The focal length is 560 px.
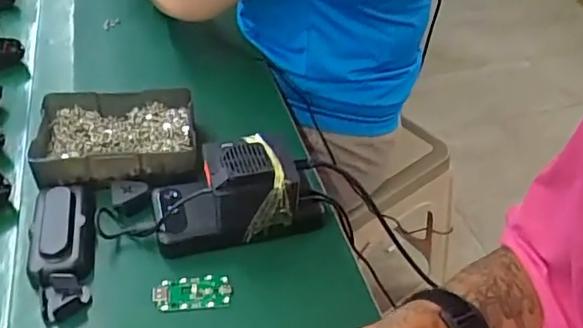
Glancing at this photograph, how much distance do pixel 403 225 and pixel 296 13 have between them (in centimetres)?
45.4

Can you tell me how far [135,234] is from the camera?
20.58 inches

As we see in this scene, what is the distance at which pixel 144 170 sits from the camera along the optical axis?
22.36 inches

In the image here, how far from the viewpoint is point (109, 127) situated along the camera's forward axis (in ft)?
2.070

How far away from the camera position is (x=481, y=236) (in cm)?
153.6

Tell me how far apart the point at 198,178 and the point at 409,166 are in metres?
0.508

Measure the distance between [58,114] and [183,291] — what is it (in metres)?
0.272

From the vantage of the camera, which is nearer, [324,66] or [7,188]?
[7,188]

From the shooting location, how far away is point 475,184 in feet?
5.557

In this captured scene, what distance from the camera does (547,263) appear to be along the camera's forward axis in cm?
40.9

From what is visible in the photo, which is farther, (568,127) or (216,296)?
(568,127)

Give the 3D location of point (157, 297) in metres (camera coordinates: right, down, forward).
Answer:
(-0.113, 0.112, 0.474)

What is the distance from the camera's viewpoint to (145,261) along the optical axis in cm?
51.9

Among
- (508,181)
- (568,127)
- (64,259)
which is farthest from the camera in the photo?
(568,127)

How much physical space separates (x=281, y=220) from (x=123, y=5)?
1.806ft

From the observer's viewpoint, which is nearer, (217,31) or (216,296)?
(216,296)

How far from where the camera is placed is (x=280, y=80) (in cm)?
80.9

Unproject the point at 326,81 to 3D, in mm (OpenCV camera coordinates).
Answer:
(49, -113, 774)

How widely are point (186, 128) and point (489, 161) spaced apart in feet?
4.577

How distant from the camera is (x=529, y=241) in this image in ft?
1.378

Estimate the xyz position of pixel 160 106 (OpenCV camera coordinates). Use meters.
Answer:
(-0.150, -0.066, 0.646)

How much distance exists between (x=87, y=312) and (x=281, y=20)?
1.459 ft

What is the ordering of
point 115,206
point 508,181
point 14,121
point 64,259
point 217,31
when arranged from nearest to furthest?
1. point 64,259
2. point 115,206
3. point 14,121
4. point 217,31
5. point 508,181
